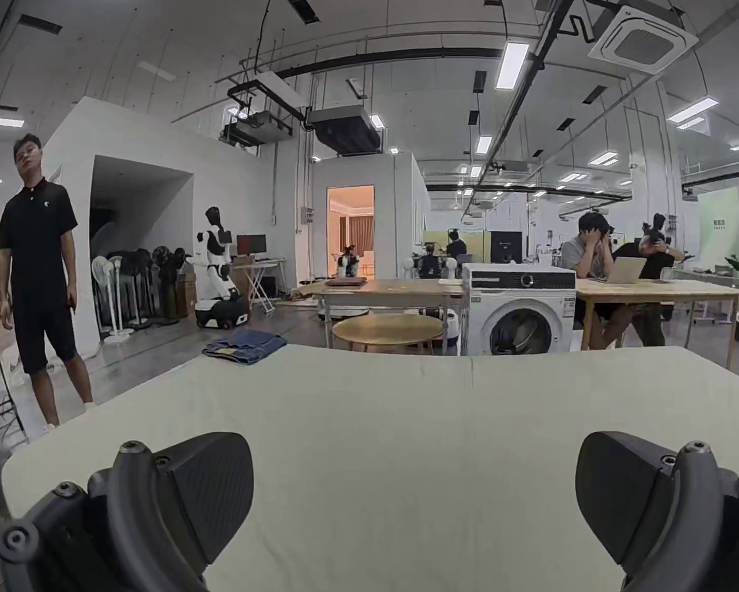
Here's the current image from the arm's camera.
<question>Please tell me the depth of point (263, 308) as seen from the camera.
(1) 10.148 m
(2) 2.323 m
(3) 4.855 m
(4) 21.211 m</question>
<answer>3</answer>
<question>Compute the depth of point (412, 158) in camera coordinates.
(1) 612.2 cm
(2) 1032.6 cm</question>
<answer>1</answer>
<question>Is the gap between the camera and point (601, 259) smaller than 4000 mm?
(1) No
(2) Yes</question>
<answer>2</answer>
